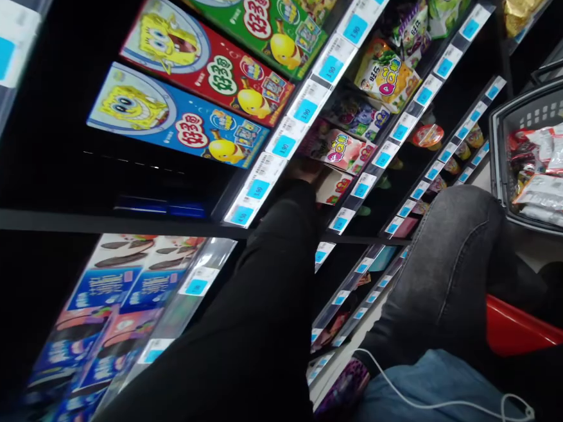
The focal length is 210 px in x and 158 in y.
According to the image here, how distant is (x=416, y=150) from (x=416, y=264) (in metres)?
0.502

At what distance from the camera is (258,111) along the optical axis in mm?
345

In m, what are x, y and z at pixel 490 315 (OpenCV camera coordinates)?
(0.338, 0.251, 0.249)

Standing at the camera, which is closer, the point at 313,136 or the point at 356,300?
the point at 313,136

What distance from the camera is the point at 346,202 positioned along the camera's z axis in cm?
50.3

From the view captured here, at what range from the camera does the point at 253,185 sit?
1.326 ft

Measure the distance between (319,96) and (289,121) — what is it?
2.66 inches

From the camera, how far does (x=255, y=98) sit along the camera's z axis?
1.098ft

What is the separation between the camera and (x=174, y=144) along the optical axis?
1.162 ft

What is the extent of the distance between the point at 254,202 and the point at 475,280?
1.314 feet

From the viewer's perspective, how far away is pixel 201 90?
321mm

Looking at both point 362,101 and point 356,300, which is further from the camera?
point 356,300

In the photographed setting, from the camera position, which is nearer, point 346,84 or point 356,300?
point 346,84

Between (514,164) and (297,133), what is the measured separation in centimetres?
61.5

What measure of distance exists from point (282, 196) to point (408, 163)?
44.2 centimetres

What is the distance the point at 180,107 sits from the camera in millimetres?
328

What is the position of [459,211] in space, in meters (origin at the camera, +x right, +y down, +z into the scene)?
(0.270, 0.003, 0.255)

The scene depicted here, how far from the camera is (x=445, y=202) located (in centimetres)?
27.7

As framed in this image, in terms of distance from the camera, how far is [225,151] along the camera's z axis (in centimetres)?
36.9

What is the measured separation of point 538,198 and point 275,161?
51.7 cm

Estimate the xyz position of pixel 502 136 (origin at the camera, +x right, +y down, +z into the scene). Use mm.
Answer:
(512, -255, 336)
